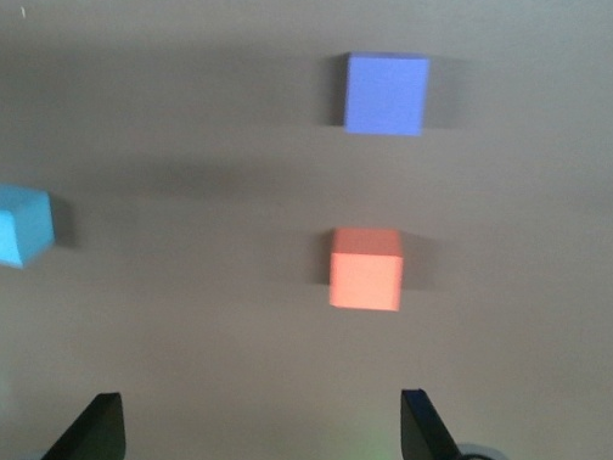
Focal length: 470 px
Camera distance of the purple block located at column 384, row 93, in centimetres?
About 37.1 cm
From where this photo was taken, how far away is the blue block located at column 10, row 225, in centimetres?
About 46.5 cm
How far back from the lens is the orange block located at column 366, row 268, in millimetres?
About 443 mm
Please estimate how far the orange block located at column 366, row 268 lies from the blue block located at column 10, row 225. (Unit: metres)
About 0.359 m
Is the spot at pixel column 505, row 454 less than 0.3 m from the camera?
No
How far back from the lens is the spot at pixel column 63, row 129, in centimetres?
About 47.8 cm
